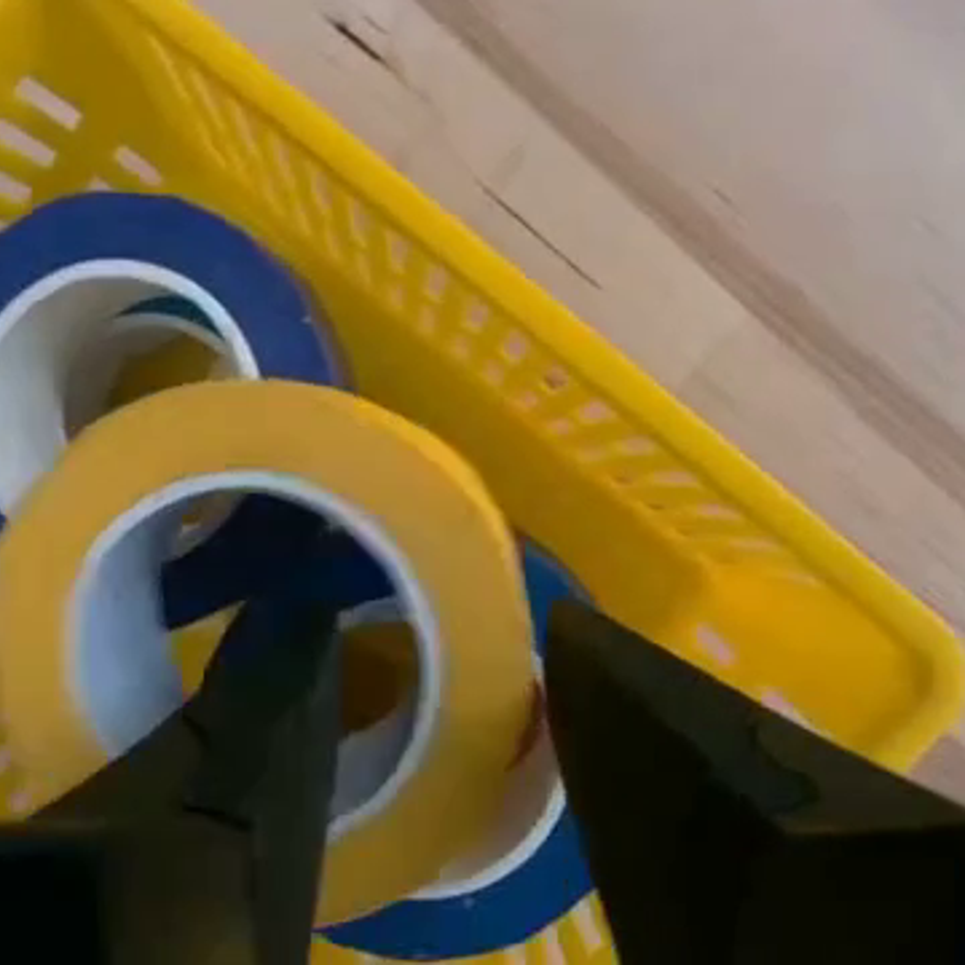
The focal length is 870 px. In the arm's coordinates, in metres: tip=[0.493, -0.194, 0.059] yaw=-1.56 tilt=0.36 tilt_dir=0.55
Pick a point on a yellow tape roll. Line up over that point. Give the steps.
Yellow tape roll: pixel (290, 440)
Going straight down, the gripper lands at: (451, 632)
Error right in the picture ≈ -0.015 m
Error up in the picture ≈ 0.023 m
Picture right, in the arm's axes = (cos(yaw), sin(yaw)) = (cos(-1.56), sin(-1.56)) = (0.011, -1.000)
Picture up, in the arm's axes = (-sin(yaw), cos(yaw)) = (1.000, 0.011)
Move = error right * picture right + error up * picture up = -0.015 * (0.011, -1.000) + 0.023 * (1.000, 0.011) = (0.023, 0.015) m
New position = tip + move = (0.493, -0.194) + (0.023, 0.015) = (0.516, -0.179) m
Length of the move = sqrt(0.023^2 + 0.015^2) = 0.027 m
Lined up before the move (within 0.02 m)? 0.027 >= 0.02, so no
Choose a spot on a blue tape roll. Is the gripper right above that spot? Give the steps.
Blue tape roll: pixel (100, 239)
Going straight down, the gripper lands at: (451, 632)
Error right in the picture ≈ -0.047 m
Error up in the picture ≈ 0.051 m
Picture right, in the arm's axes = (cos(yaw), sin(yaw)) = (cos(-1.56), sin(-1.56)) = (0.011, -1.000)
Picture up, in the arm's axes = (-sin(yaw), cos(yaw)) = (1.000, 0.011)
Move = error right * picture right + error up * picture up = -0.047 * (0.011, -1.000) + 0.051 * (1.000, 0.011) = (0.050, 0.048) m
New position = tip + move = (0.493, -0.194) + (0.050, 0.048) = (0.543, -0.146) m
Length of the move = sqrt(0.050^2 + 0.048^2) = 0.069 m
Lined up (within 0.02 m)? 0.069 >= 0.02, so no
